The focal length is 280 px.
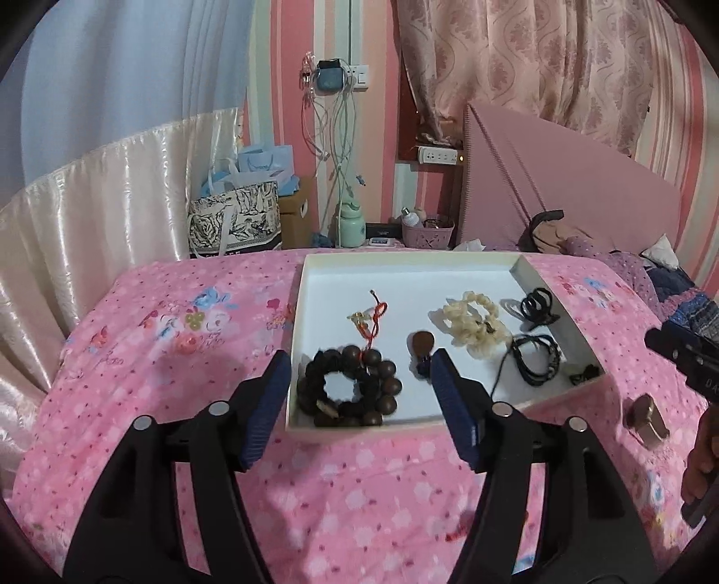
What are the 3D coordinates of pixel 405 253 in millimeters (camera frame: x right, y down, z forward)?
(61, -44, 369)

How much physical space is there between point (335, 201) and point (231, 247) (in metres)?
0.52

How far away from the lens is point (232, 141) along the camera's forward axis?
829mm

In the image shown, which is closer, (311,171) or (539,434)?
(539,434)

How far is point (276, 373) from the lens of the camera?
0.10 metres

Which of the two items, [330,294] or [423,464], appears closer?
[423,464]

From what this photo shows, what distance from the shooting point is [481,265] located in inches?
15.26

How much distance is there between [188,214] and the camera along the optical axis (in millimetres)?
563

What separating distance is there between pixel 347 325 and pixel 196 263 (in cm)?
27.8

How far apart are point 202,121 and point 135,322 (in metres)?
0.56

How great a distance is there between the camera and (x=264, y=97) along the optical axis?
759 mm

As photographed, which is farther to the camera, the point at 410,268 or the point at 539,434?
the point at 410,268

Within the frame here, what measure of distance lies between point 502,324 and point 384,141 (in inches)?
32.26

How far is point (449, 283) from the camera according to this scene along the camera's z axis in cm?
36.9

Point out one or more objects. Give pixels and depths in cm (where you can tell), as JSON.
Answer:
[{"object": "bead bracelet", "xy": [348, 387]}, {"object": "bed", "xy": [180, 360], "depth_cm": 24.8}, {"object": "white tray", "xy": [315, 315], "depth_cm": 31.8}]

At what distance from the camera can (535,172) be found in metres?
0.84

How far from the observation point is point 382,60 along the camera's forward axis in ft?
2.30

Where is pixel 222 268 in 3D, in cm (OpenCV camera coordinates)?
(-20.7, -2.7, 38.2)
